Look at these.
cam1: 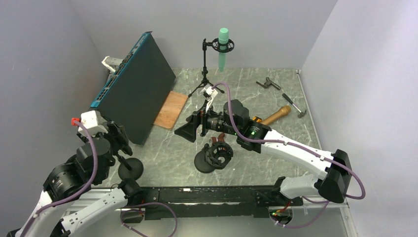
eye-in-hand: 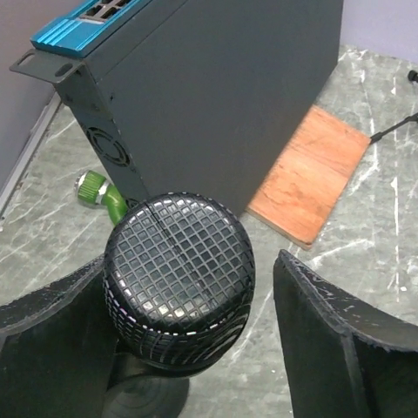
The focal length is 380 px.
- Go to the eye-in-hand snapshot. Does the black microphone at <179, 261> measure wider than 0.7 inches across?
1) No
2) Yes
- 2)
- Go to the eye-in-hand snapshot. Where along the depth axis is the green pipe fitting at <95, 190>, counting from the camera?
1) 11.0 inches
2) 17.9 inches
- 2)
